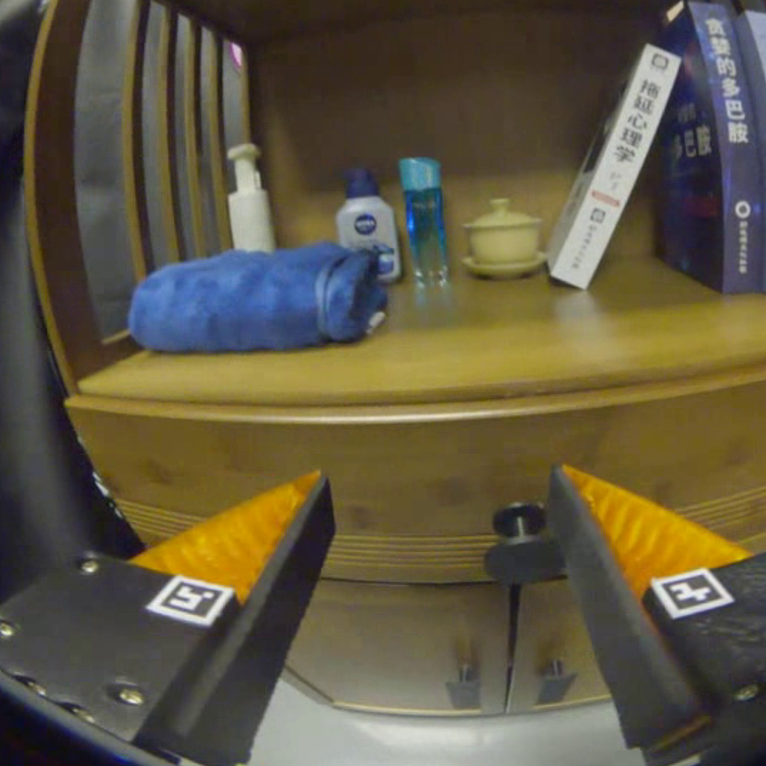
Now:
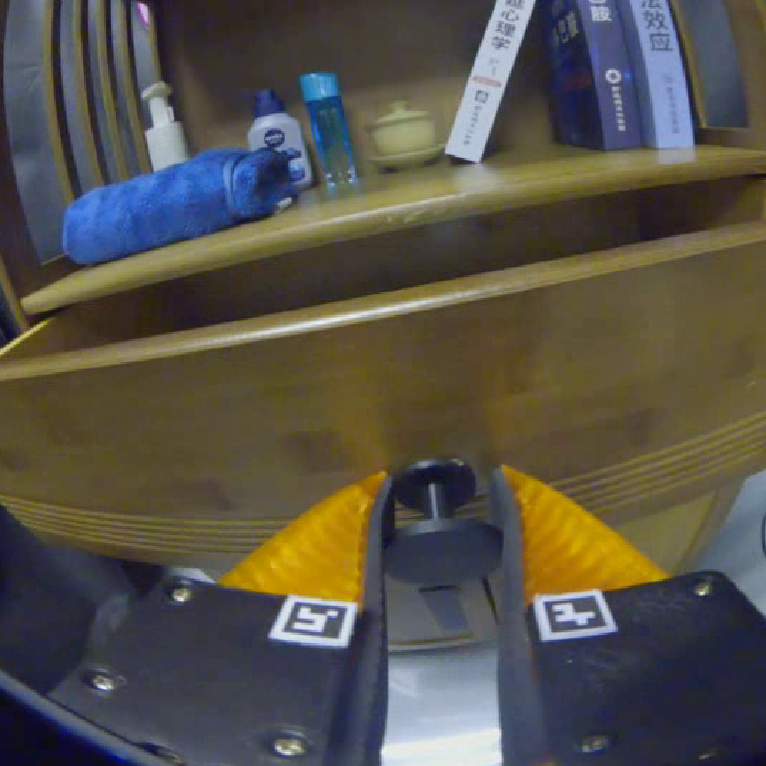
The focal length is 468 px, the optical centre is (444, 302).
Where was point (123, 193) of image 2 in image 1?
[201, 285]
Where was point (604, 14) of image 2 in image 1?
[741, 134]
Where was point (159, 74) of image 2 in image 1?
[247, 129]
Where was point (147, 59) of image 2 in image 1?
[236, 108]
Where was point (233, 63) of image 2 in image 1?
[327, 126]
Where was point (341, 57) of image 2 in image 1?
[443, 137]
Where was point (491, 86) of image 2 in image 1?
[609, 204]
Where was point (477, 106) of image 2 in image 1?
[591, 226]
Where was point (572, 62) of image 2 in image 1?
[697, 181]
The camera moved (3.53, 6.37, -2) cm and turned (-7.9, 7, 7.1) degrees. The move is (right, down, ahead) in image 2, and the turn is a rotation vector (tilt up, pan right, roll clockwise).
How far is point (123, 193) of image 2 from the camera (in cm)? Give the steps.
Same point in image 1: (201, 285)
Lens distortion: too large to triangulate
Depth ≈ 27.1 cm
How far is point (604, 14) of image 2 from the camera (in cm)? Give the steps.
Same point in image 1: (741, 134)
Lens distortion: too large to triangulate
Depth ≈ 29.9 cm
